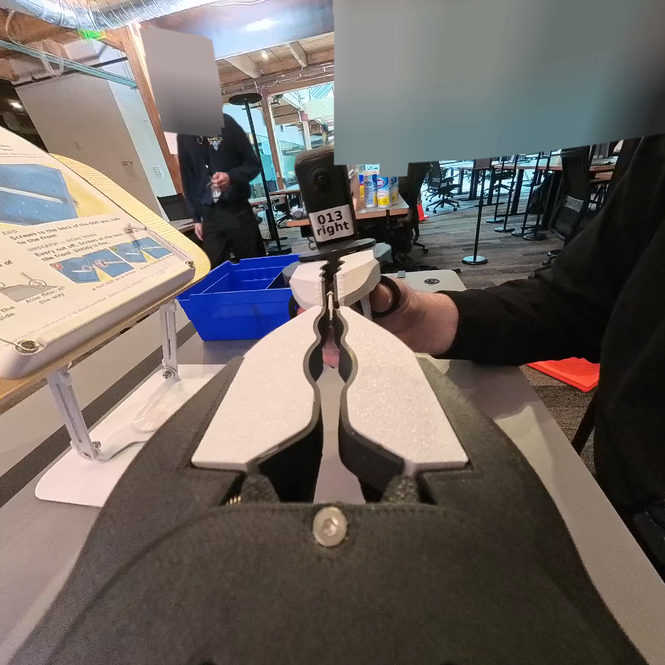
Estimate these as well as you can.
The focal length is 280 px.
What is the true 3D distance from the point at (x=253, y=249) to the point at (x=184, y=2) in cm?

~288.9 cm

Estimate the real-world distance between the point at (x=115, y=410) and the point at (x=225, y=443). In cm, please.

I'd say 44.0 cm.

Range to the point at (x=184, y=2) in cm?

The point at (x=184, y=2) sits about 274.4 cm away.

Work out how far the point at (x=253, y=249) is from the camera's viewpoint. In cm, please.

About 201.0 cm.

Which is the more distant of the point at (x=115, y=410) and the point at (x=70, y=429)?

The point at (x=115, y=410), it's more distant.

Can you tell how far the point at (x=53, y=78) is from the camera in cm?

Maybe 432.6 cm.

